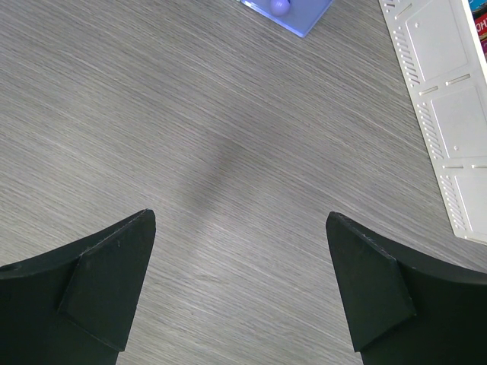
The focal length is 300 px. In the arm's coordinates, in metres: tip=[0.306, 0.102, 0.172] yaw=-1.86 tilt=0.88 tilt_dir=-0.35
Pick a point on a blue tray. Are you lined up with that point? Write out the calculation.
Blue tray: at (305, 13)
Spot straight below the gripper: (229, 200)
Offset right in the image ≈ 0.075 m
Offset up in the image ≈ 0.191 m
Image right, in the arm's axes = (cos(yaw), sin(yaw)) = (cos(-1.86), sin(-1.86)) = (-0.285, -0.958)
Image up, in the arm's axes = (-sin(yaw), cos(yaw)) = (0.958, -0.285)
Move = offset right * image right + offset up * image up = 0.075 * (-0.285, -0.958) + 0.191 * (0.958, -0.285) = (0.162, -0.126) m
Goal = tip + move = (0.306, 0.102) + (0.162, -0.126) = (0.468, -0.024) m
Distance to move = sqrt(0.162^2 + (-0.126)^2) = 0.205 m
Lined up (within 0.02 m)? 0.205 >= 0.02, so no
